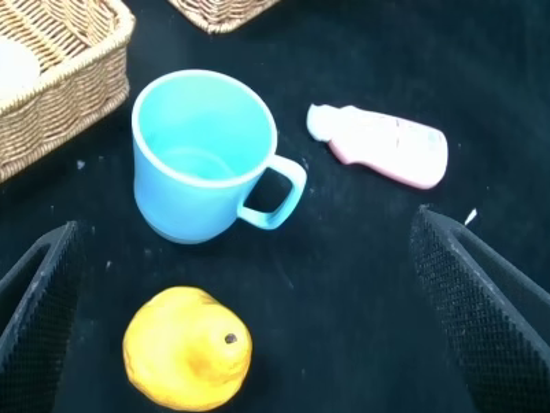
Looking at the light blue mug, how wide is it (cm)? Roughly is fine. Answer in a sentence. The breadth of the light blue mug is about 8cm.
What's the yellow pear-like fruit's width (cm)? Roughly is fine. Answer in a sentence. The yellow pear-like fruit is roughly 7cm across.
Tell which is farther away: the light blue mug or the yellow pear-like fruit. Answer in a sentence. Between the light blue mug and the yellow pear-like fruit, the one lying at greater depth is the light blue mug.
